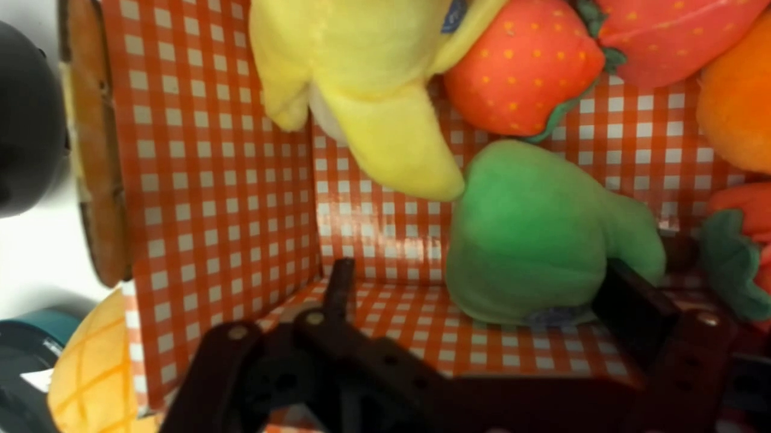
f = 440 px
If the yellow toy near [354, 52] is towed to the right on screen, is it being pulled toward the green toy near [542, 224]?
A. yes
B. no
Answer:
A
Would nudging the green toy near [542, 224] leftward in the camera's view give it more room from the yellow toy near [354, 52]?
A. no
B. yes
Answer:
A
